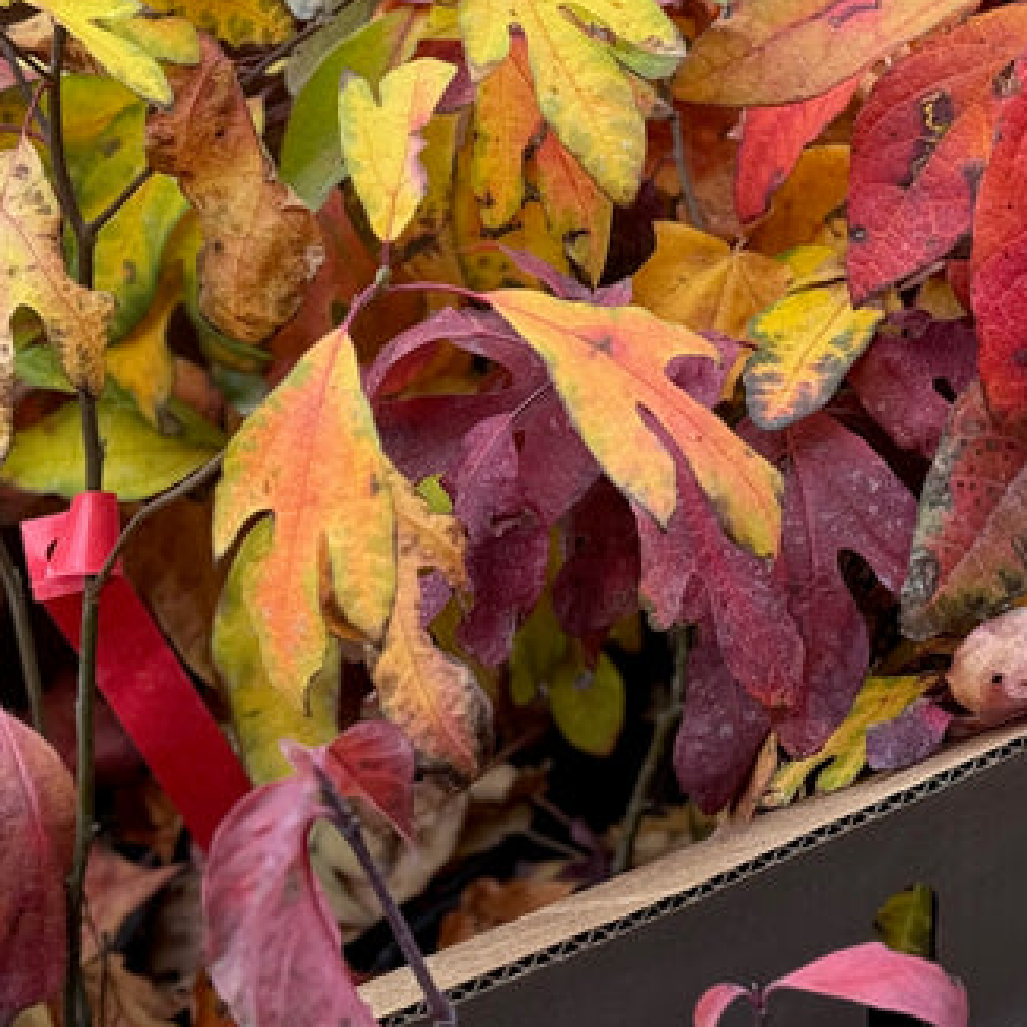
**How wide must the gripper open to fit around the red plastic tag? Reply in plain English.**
Roughly 2.2 centimetres.

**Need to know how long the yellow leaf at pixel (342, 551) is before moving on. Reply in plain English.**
That's around 10.4 centimetres.

